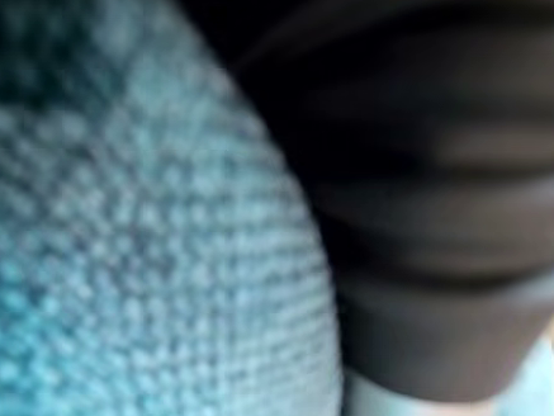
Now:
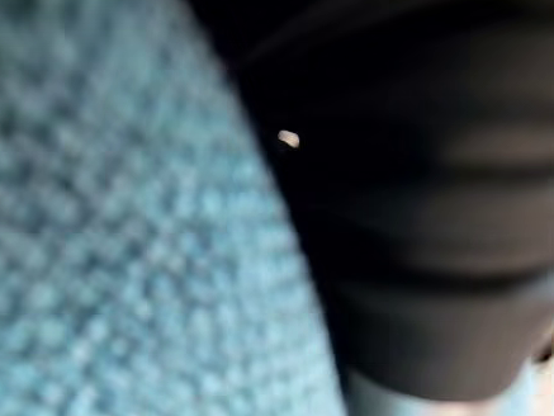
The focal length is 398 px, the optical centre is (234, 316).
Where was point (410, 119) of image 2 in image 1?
on the gripper
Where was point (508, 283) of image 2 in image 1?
on the gripper
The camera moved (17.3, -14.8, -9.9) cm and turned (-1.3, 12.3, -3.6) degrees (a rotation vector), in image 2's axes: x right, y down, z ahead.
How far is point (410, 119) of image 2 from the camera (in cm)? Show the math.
In image 1: it moves with the camera, so can't triangulate
Estimated depth ~ 4.9 cm
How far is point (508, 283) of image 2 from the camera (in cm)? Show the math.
In image 1: it moves with the camera, so can't triangulate
Estimated depth ~ 6.2 cm
